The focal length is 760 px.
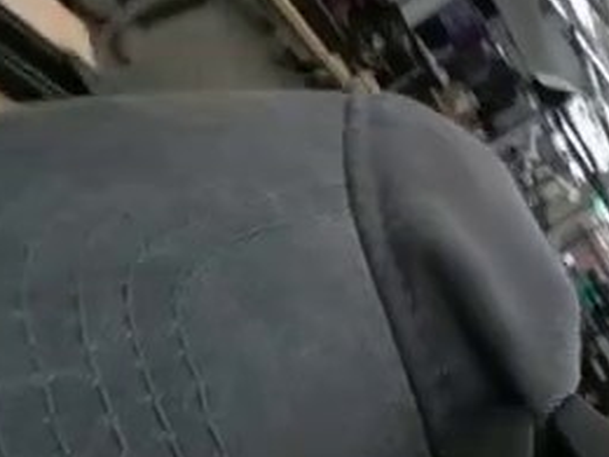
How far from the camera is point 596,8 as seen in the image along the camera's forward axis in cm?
500.5

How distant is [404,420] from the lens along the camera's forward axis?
4.28 inches

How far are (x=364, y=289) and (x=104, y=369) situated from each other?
1.49 inches

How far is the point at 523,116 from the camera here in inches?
196.64

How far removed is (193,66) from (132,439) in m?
3.35

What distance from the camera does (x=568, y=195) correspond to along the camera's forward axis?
16.380ft

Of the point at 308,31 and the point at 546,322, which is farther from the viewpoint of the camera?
the point at 308,31

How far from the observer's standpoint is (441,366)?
11.0 centimetres

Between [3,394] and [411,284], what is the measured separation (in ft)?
0.19

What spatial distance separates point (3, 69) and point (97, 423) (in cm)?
52.1

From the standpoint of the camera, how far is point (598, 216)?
4916 mm

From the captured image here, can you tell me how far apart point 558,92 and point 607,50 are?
17.40 inches

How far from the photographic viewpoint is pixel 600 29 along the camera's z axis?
4.98m

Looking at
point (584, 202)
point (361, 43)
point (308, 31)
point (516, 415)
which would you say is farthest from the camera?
point (584, 202)

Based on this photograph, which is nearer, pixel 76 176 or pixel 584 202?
pixel 76 176

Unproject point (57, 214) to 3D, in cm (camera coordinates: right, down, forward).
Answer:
(-3.5, -0.2, 12.0)

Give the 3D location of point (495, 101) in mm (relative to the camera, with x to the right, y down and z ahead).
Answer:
(1275, -848, 4995)

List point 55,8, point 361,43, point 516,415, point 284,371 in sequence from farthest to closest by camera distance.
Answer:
point 361,43 > point 55,8 > point 284,371 > point 516,415

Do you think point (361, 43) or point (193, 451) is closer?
point (193, 451)

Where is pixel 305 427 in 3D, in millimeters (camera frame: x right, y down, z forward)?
(0, 28, 108)

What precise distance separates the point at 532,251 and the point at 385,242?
26mm

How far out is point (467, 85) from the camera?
497.9 centimetres

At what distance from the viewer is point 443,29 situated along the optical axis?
4968 millimetres
